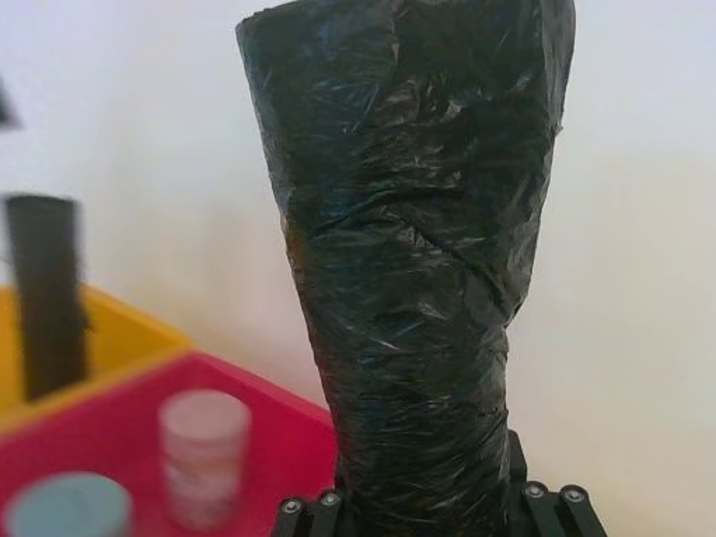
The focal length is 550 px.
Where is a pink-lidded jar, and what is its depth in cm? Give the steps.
Position in the image: (206, 424)
Edge pixels: (205, 390), (205, 530)
Apparent size = 530 − 390 = 140 px
True size ≈ 9.2 cm
Distance = focal length × true size / apparent size = 550 × 9.2 / 140 = 36.1 cm
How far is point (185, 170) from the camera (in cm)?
46.4
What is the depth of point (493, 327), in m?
0.110
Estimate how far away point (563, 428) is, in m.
0.376
